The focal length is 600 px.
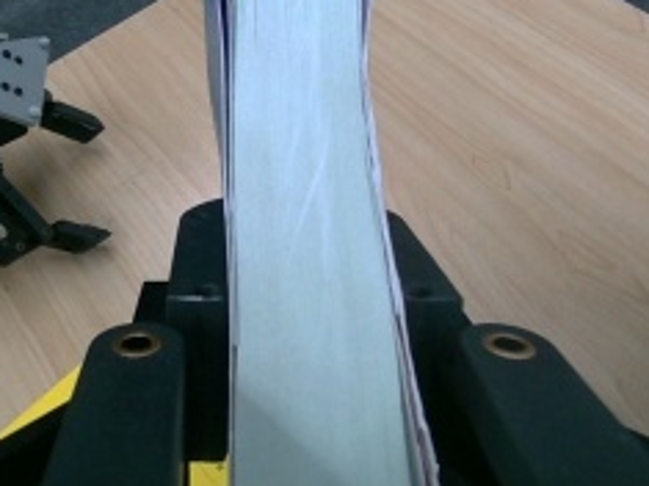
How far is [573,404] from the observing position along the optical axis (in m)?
0.07

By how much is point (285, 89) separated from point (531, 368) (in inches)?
1.98

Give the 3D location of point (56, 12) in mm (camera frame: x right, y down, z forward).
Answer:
(-645, -558, 1341)

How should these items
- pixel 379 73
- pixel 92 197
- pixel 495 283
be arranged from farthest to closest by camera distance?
pixel 379 73, pixel 92 197, pixel 495 283

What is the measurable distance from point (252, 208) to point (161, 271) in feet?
1.00

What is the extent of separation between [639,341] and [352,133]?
319mm

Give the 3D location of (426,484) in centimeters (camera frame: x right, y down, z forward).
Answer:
(1.1, 2.7, 7.2)

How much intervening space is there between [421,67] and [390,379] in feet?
1.32

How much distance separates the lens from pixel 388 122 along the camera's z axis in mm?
425

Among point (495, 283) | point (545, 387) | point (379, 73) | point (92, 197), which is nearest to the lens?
point (545, 387)

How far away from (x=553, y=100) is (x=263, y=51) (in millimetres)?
383

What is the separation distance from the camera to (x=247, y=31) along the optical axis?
9.1cm

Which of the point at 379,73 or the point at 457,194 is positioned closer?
the point at 457,194

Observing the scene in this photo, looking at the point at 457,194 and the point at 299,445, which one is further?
the point at 457,194

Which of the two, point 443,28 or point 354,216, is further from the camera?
point 443,28

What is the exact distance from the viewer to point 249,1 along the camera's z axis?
91mm

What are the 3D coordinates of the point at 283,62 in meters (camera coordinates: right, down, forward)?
(-0.006, -0.028, 0.091)

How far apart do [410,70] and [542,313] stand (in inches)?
7.69

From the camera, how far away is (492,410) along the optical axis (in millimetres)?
67

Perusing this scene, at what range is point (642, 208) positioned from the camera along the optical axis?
392mm

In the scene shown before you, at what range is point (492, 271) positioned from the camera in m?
0.37

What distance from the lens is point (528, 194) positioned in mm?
397

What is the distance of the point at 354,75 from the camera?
9.1cm
